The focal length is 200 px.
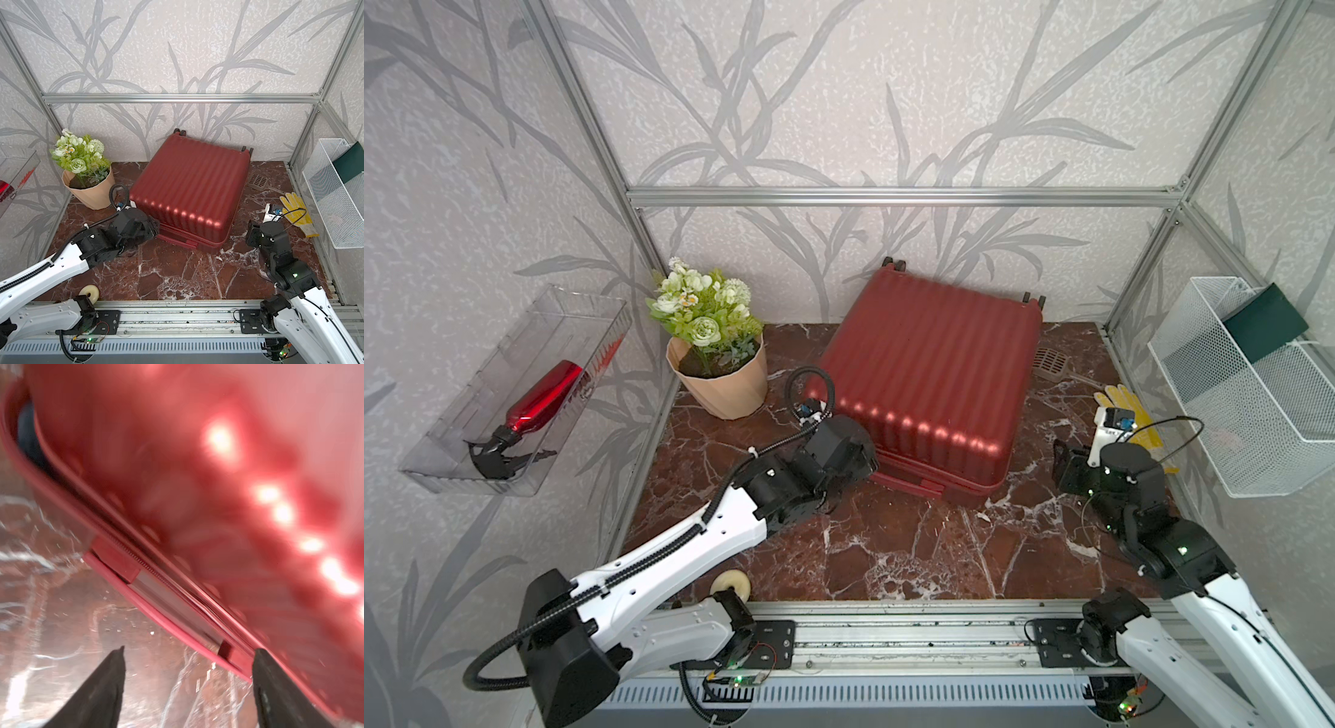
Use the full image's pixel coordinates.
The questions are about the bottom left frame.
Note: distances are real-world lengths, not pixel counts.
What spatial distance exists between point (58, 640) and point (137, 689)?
0.112 metres

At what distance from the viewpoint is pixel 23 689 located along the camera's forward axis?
0.207 metres

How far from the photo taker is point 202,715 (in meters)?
0.297

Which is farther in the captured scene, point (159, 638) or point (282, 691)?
point (159, 638)

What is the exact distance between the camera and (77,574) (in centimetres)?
24.2

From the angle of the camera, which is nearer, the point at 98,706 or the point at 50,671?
the point at 98,706

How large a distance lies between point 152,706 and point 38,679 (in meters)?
0.137

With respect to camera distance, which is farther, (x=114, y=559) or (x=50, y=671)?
(x=50, y=671)

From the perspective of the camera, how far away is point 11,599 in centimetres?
21.1

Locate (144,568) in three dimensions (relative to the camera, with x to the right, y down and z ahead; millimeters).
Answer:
(-30, 17, 169)

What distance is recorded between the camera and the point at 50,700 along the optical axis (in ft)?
0.708

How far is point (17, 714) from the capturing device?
0.665ft

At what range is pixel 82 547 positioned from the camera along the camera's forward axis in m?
0.248

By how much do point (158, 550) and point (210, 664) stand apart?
0.240m

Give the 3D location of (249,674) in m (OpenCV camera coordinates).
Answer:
(0.079, 0.139, 0.234)

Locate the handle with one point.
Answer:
(162, 617)

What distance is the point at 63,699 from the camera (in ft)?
0.725

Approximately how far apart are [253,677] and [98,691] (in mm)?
67
